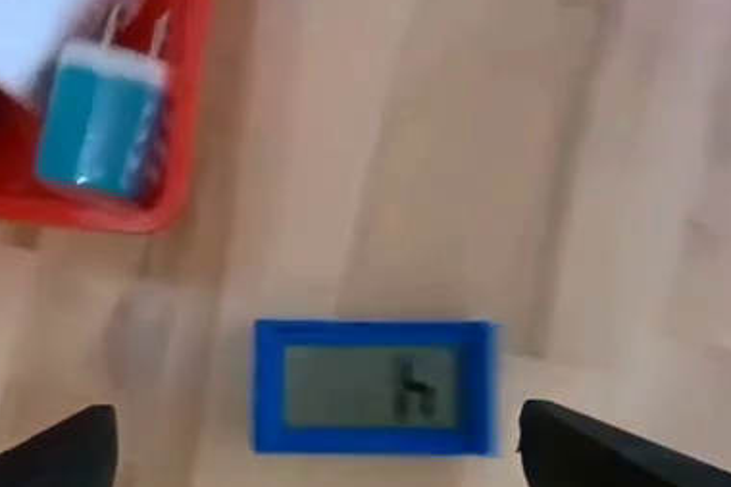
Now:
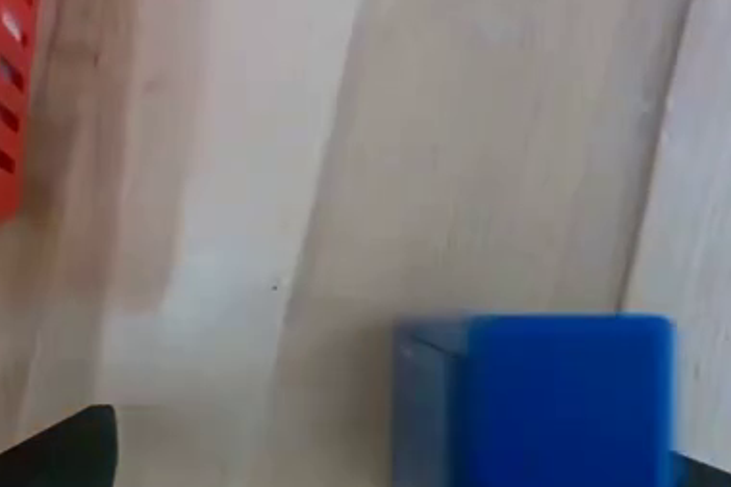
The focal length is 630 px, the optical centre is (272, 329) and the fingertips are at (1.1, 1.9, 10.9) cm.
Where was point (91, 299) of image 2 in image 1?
[214, 280]
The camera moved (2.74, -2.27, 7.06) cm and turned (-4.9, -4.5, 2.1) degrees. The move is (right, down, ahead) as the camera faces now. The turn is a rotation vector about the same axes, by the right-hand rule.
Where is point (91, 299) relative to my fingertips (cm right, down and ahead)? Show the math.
Match in image 1: (214, 280)
Lens distortion: small
Corrected for the turn = (214, 280) rotated by (4.9, 4.5, -2.1) degrees = (261, 227)
Parallax in x = 261 − 91 = 170 px
Pixels from centre = 261 − 272 = -11 px
Depth = (focal length × move right − pixels from centre × move ahead) / parallax = (630 × 2.74 − (-11) × 7.06) / 170 = (1726.2 − (-77.66)) / 170 = 1803.86 / 170 = 10.6 cm
Right of the camera = (x − centre x) × depth / focal length = (91 − 272) × 10.6 / 630 = -3.0 cm
Down from the camera = (y − centre y) × depth / focal length = (299 − 329) × 10.6 / 630 = -0.5 cm
From the fingertips = (right, down, depth) − fingertips = (-3.0, -0.5, 10.6) − (1.1, 1.9, 10.9) = (-4.1, -2.4, -0.3) cm
Would closing now pinch that exact spot? no
